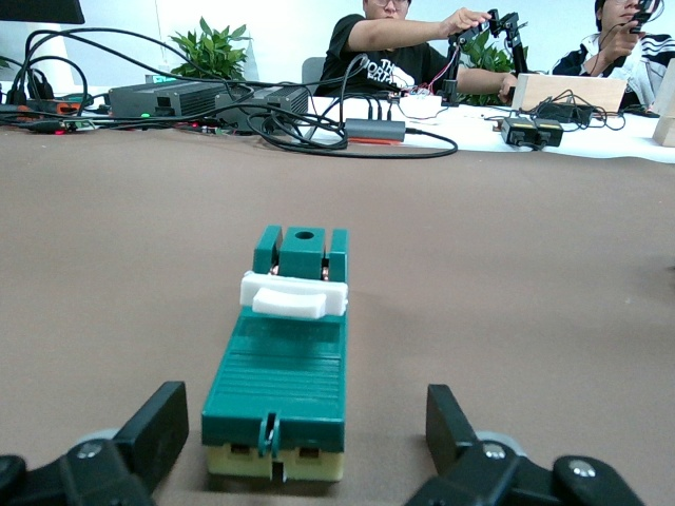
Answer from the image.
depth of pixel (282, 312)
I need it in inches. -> 5.6in
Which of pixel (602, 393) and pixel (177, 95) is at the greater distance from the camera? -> pixel (177, 95)
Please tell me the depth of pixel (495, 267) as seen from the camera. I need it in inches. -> 10.8in
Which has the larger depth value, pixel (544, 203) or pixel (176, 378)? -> pixel (544, 203)
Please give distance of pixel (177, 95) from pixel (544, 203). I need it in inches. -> 22.1in
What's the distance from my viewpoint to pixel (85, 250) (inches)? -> 10.7in
